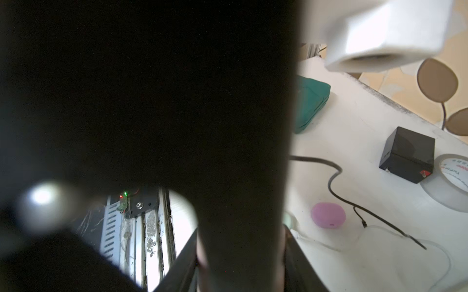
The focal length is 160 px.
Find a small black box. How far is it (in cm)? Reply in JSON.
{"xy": [407, 154], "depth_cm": 34.3}
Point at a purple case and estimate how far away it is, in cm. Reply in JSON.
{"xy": [327, 214], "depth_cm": 32.5}
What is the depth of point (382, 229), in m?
0.304
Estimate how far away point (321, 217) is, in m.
0.324
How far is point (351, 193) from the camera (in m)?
0.350
